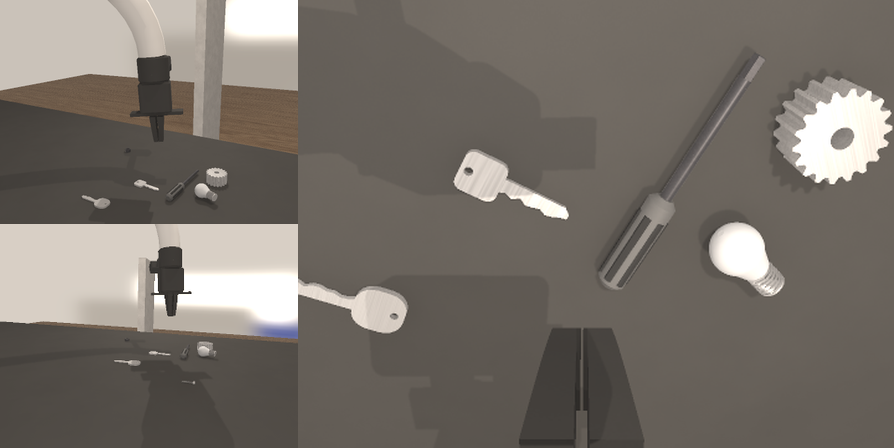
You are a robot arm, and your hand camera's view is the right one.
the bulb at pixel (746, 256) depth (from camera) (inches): 9
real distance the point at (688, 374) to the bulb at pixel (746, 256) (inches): 4
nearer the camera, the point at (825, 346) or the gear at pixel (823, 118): gear at pixel (823, 118)
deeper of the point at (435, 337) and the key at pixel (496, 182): point at (435, 337)
